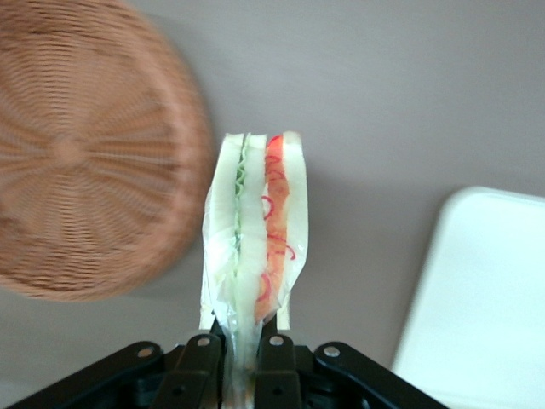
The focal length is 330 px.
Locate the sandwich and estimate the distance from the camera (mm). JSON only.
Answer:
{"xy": [255, 230], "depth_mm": 150}

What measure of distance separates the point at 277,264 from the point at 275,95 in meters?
0.222

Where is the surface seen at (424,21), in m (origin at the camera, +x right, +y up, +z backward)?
(0.135, 0.169, -0.296)

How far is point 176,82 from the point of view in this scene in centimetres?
26.8

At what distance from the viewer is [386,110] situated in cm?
31.7

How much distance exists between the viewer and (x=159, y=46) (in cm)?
26.3

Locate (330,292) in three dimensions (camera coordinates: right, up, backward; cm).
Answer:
(6.3, -9.4, -36.9)

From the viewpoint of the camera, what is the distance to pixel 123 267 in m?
0.332

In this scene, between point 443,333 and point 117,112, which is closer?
point 117,112

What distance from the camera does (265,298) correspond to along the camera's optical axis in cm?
13.3

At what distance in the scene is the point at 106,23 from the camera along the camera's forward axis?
0.902ft

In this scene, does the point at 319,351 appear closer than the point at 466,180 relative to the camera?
Yes

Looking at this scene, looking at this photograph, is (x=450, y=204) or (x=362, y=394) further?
(x=450, y=204)

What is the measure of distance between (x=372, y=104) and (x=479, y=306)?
0.250 m

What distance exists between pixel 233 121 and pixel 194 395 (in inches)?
10.95

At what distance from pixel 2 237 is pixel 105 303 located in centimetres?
12.6

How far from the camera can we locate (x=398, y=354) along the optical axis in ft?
1.244

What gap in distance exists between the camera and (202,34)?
30.8 centimetres

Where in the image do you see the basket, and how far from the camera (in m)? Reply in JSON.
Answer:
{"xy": [77, 146], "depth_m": 0.328}
